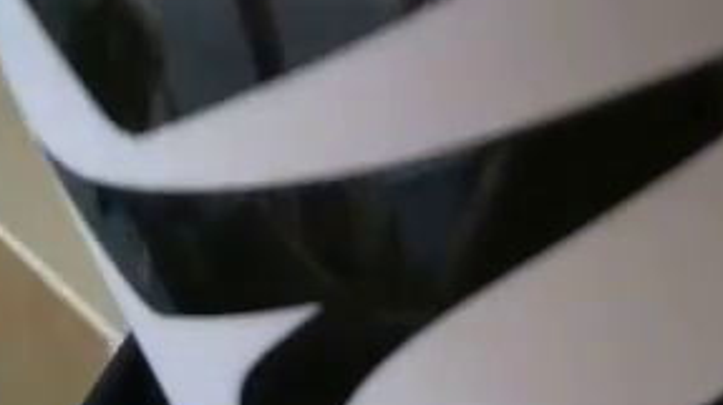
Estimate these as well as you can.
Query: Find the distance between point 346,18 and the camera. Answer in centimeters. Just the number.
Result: 4.0
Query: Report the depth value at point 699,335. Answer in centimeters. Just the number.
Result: 4.8
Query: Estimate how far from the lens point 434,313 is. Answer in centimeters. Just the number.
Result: 4.8
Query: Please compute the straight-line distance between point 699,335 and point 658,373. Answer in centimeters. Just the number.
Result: 0.4
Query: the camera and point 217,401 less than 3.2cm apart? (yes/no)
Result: No
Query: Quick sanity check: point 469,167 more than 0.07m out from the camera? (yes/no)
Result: No
